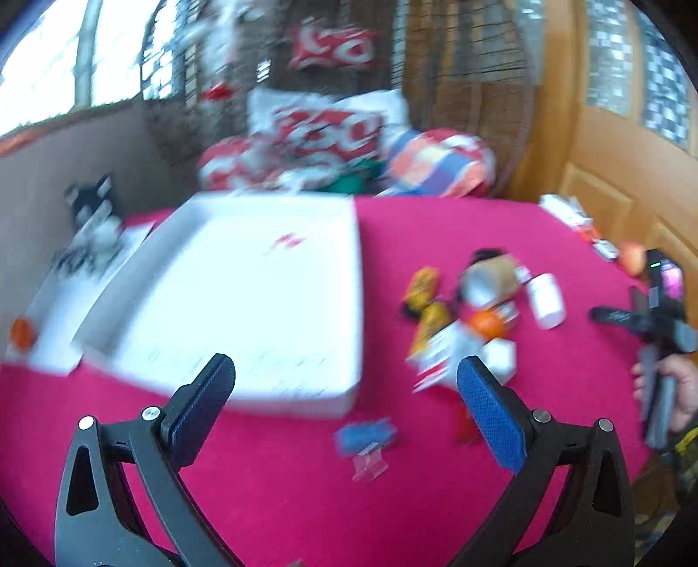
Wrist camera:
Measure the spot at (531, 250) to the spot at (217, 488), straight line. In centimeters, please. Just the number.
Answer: 52
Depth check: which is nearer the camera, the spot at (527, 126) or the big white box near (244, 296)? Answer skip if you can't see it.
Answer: big white box near (244, 296)
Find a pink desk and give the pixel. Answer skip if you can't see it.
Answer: (270, 488)
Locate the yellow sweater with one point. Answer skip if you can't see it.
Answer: skip
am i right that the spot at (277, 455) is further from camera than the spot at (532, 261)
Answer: Nope
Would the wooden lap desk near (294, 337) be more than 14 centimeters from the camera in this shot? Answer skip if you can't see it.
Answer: skip
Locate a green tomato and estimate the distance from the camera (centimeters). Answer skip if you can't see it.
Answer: skip
